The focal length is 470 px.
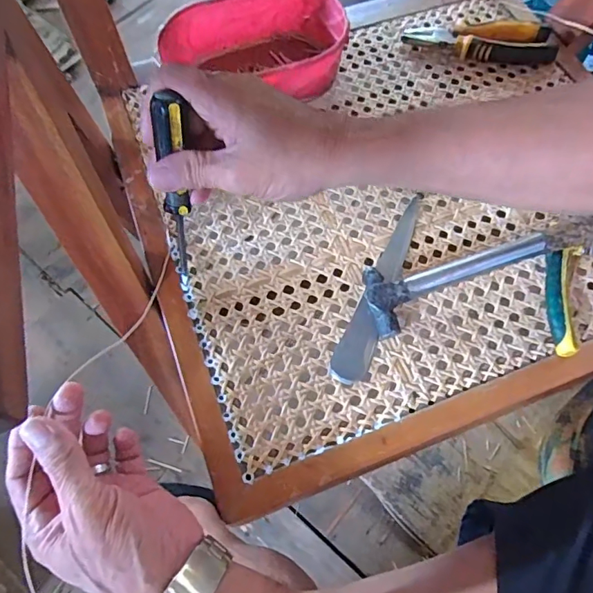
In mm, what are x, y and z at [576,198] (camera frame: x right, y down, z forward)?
(177, -62, 298)

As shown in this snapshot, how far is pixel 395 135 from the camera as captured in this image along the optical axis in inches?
11.24

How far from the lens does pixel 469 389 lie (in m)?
0.371

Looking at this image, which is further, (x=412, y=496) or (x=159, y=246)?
(x=412, y=496)

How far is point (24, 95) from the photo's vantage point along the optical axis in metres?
0.272

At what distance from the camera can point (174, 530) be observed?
0.285 meters

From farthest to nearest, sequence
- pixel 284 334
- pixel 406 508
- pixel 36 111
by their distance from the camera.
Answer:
pixel 406 508 > pixel 284 334 > pixel 36 111

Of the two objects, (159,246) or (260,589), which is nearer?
(260,589)

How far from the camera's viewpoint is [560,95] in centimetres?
28.5

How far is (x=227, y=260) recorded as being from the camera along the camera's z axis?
0.420 meters

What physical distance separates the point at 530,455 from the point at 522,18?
2.119 ft

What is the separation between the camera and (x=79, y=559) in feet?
0.854

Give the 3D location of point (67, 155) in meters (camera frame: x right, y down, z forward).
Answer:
(-0.147, -0.091, 0.302)

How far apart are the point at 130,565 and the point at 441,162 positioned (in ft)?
0.966

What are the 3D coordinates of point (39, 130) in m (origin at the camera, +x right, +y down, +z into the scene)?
(-0.156, -0.101, 0.287)

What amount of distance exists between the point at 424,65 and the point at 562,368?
1.161 feet

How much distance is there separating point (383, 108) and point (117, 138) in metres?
0.279

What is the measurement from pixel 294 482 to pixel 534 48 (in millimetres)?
506

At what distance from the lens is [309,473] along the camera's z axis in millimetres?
347

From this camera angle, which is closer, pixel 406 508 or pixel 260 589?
pixel 260 589

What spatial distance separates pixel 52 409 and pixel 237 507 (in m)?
0.144

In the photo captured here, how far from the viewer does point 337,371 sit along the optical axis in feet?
1.235

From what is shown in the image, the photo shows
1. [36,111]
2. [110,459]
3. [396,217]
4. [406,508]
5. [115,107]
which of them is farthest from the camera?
[406,508]
